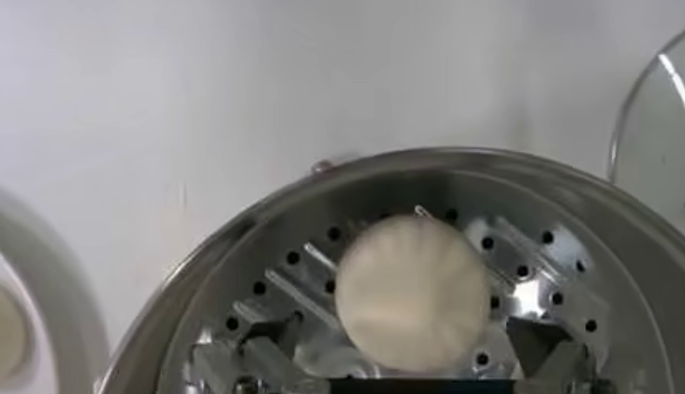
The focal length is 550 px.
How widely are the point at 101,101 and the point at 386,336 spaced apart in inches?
12.03

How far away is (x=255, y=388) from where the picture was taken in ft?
0.491

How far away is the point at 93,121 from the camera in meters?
0.431

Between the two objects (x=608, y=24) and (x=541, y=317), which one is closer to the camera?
(x=541, y=317)

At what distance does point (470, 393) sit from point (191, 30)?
367 millimetres

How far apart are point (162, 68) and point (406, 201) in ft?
0.802

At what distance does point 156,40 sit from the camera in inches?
16.97

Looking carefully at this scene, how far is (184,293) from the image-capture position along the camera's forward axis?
0.240 m

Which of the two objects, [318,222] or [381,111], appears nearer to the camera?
[318,222]

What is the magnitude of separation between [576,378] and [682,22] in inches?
16.04

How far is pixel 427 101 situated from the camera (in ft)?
1.436

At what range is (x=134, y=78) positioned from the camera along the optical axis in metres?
0.431

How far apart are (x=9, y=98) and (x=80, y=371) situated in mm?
214

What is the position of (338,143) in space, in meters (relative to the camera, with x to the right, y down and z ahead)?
(-0.003, -0.042, 0.437)

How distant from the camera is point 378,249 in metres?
0.255

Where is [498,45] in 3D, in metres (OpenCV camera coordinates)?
(0.127, -0.123, 0.438)

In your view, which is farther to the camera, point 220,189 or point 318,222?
point 220,189

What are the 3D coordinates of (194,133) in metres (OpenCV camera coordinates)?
(-0.114, -0.049, 0.433)

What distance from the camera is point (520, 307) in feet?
0.952

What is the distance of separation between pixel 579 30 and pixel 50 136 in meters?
0.426

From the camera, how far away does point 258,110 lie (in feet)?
1.425
